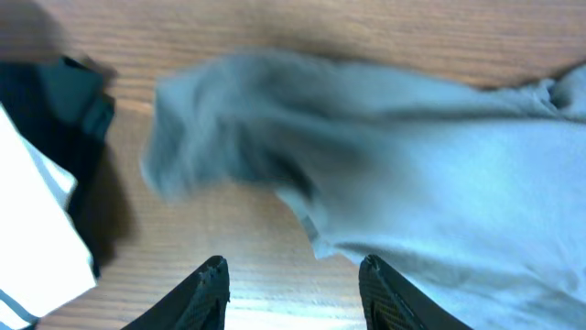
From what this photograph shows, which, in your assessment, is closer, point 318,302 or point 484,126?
point 318,302

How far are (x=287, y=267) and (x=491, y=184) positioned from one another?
7.75 inches

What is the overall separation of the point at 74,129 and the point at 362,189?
0.792ft

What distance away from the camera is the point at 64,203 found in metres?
0.190

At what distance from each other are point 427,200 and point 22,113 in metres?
0.331

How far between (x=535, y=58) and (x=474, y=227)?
0.192 m

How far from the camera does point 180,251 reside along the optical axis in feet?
0.805

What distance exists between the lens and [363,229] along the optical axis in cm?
25.5

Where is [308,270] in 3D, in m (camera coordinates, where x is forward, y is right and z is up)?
(0.249, 0.010, -0.088)

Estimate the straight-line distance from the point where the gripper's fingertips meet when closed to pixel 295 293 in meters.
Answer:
0.166

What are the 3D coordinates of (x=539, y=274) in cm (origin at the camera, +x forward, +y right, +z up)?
(25.8, 21.4, -9.5)

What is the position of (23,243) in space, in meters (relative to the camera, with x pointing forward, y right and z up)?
(0.174, -0.161, -0.046)

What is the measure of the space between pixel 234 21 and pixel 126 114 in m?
0.134

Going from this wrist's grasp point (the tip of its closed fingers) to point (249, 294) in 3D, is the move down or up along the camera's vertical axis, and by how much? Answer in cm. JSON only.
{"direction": "down", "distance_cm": 7.2}

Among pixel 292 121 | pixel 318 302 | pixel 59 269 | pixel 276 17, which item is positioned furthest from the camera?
pixel 276 17

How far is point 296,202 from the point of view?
10.15 inches

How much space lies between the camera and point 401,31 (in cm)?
29.9

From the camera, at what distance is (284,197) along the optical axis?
0.850 feet

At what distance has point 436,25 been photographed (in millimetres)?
304

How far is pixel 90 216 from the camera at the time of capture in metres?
0.246

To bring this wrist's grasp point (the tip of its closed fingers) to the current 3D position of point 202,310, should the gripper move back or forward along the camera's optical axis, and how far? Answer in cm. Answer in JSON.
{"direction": "back", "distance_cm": 2.4}

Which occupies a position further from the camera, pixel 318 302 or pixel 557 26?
pixel 557 26

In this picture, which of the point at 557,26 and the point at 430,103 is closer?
the point at 430,103

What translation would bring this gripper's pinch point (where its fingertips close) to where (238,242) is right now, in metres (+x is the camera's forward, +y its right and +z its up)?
(0.154, -0.047, -0.031)

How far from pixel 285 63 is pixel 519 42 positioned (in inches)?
9.71

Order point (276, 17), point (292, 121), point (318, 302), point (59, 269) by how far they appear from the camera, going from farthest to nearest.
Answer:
1. point (276, 17)
2. point (292, 121)
3. point (318, 302)
4. point (59, 269)

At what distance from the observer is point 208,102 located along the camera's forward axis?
0.268 m
